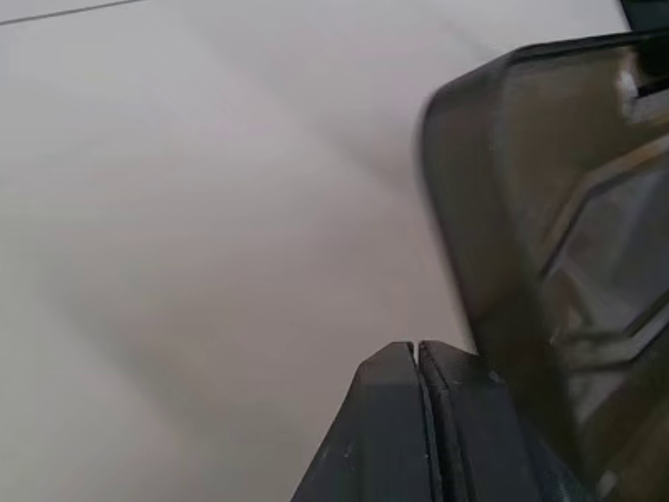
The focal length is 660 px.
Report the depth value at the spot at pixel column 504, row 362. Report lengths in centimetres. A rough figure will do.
9
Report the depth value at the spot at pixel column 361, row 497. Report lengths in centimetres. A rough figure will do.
6
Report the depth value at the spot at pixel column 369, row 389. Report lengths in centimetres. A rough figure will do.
8
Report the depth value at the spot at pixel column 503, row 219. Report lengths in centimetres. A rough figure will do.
9
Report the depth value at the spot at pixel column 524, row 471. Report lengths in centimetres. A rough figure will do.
6
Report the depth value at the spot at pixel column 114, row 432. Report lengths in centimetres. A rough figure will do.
12
